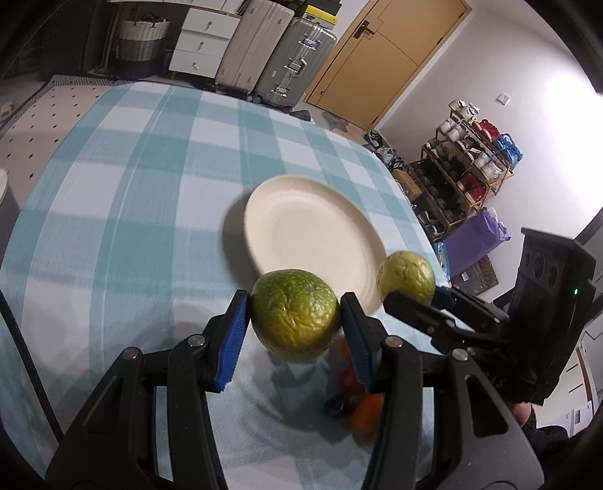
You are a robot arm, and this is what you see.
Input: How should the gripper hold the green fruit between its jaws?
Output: Hold it gently but firmly around its sides so it doesn't get crushed or slip out.
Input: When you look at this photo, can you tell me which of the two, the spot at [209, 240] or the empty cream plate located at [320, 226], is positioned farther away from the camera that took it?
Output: The empty cream plate located at [320, 226].
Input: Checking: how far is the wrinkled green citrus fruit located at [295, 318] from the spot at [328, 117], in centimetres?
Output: 261.9 cm.
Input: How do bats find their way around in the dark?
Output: Many bats make high-pitched calls and listen for the echoes.
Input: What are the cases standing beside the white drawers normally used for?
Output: They are suitcases, used for carrying clothes and belongings when travelling.
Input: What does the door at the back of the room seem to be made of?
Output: Wood, or a wood-look material
